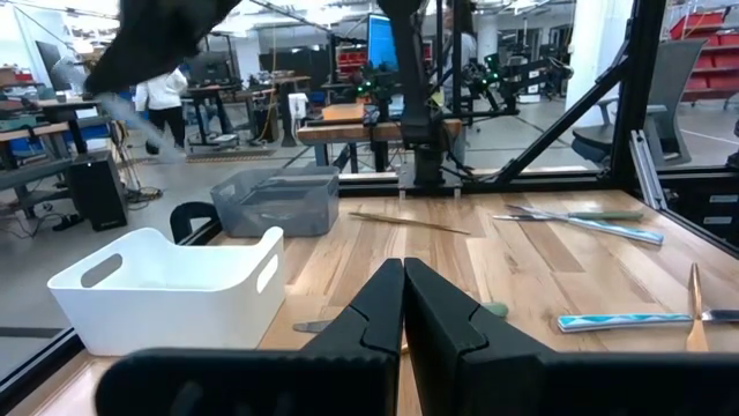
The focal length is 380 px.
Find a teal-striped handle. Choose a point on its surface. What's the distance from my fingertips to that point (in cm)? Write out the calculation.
Where the fingertips would meet: at (407, 277), depth ≈ 11.0 cm
Teal-striped handle: at (575, 322), depth ≈ 34.0 cm
Ahead = object depth - fingertip depth = 34.0 - 11.0 = 23.0 cm
Right of the fingertips ≈ 17.6 cm
Down from the fingertips ≈ 8.2 cm
Distance = √(ahead² + right² + down²) = √(23.0² + 17.6² + 8.2²) = 30.1 cm
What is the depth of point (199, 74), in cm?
443.6
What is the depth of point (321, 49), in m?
4.170
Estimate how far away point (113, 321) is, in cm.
33.5
